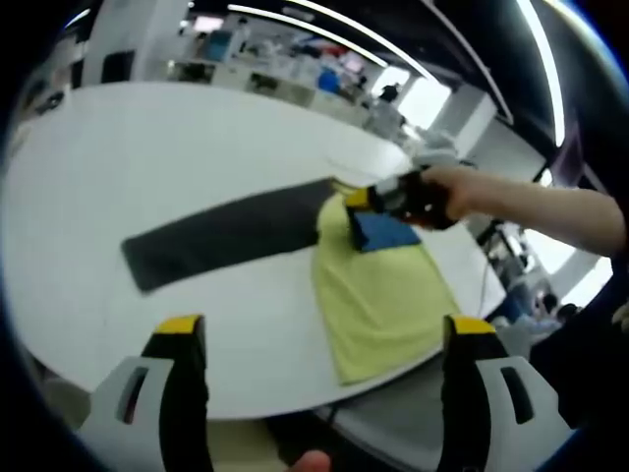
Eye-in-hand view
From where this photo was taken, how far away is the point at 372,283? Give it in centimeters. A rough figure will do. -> Depth: 35 cm.
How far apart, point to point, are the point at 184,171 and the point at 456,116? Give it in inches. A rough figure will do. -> Roughly 199 in in a straight line.
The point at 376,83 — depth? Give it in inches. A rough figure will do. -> I'd say 202 in.
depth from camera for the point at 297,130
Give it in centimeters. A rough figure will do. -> Around 70 cm.
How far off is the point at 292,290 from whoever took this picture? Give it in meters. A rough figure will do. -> Its depth is about 0.28 m.
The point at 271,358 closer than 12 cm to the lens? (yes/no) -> no
